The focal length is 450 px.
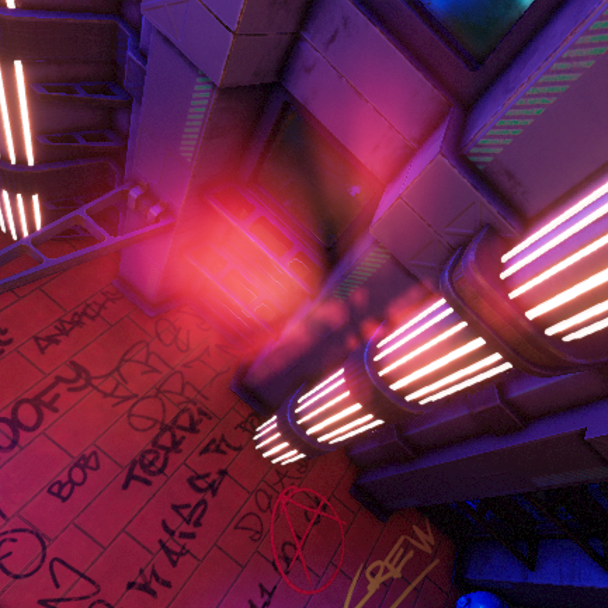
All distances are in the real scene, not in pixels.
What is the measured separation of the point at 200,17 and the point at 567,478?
192 inches

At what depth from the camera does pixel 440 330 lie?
3099mm

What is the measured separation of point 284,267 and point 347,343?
1039 mm

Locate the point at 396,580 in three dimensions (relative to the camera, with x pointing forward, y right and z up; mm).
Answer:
(6475, 1412, -4176)

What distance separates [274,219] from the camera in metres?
4.98

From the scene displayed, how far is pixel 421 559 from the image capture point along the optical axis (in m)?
6.76

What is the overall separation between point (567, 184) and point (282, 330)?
12.5 feet

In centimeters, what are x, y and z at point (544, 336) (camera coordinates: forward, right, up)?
(253, 144, -19)

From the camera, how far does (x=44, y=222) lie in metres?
6.46

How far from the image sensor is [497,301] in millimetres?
2531

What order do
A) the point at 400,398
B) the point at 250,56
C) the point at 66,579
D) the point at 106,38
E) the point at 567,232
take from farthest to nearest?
the point at 66,579 → the point at 106,38 → the point at 400,398 → the point at 250,56 → the point at 567,232

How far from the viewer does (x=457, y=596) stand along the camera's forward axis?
670cm

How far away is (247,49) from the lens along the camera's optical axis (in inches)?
129

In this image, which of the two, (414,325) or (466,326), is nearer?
(466,326)

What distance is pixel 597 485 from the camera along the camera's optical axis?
189 inches

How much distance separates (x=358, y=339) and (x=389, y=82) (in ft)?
7.70

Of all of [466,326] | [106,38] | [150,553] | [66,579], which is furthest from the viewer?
[150,553]

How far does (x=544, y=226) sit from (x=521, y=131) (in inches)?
22.1

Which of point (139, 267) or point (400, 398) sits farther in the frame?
point (139, 267)

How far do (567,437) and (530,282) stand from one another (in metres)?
2.08

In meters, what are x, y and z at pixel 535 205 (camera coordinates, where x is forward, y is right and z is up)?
(2.69, 1.46, 0.61)

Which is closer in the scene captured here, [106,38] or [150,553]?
[106,38]

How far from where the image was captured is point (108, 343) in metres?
6.51
